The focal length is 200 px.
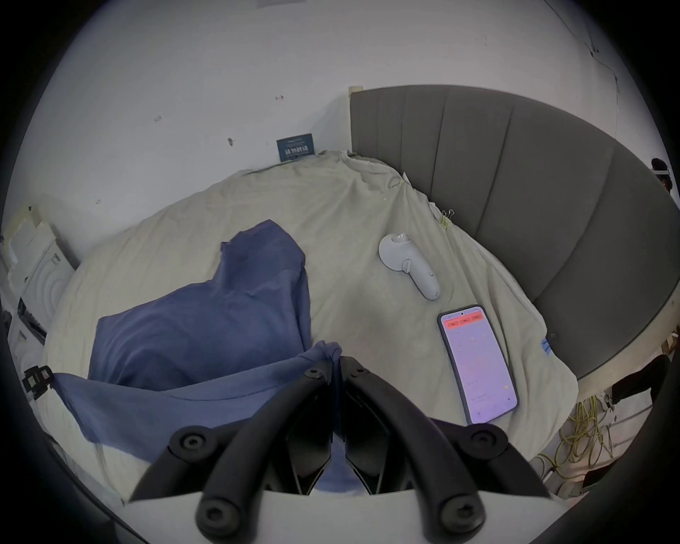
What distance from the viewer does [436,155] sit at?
1.160ft

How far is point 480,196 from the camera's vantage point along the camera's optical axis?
0.279 metres

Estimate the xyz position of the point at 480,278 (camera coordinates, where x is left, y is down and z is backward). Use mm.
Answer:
(-221, 9, -270)

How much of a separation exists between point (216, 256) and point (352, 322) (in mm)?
326

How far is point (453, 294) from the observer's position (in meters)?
0.279

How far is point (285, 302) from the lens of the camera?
268 millimetres

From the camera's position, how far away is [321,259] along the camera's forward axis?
34.6 cm

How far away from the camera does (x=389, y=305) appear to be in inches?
11.08

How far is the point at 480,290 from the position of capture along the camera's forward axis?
10.27 inches

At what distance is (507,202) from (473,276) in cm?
13.2

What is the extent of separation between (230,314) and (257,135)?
0.898 meters

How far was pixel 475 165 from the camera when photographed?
266mm

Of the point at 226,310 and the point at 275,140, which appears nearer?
the point at 226,310

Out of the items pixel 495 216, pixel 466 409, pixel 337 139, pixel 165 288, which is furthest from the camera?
pixel 337 139

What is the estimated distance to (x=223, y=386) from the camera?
18.4cm

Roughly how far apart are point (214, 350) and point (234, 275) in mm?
132

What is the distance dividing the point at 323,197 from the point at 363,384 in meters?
0.488

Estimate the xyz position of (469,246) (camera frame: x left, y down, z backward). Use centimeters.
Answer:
(-22.2, -4.5, -30.0)

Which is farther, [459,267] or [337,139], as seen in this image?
[337,139]

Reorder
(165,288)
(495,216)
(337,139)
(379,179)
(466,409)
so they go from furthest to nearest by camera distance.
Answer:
(337,139) > (379,179) > (165,288) > (495,216) > (466,409)

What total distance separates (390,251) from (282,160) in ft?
2.844

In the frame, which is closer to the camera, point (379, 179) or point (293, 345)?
point (293, 345)

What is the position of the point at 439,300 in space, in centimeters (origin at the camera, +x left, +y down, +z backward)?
(-14.8, 4.2, -27.7)
